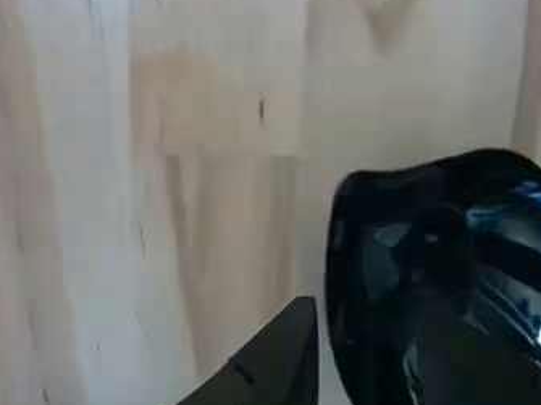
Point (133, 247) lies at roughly 14.2cm from the camera.
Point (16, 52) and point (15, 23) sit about 0.6cm from each other.
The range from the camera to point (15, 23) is 12.0cm.
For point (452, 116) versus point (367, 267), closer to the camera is point (367, 267).
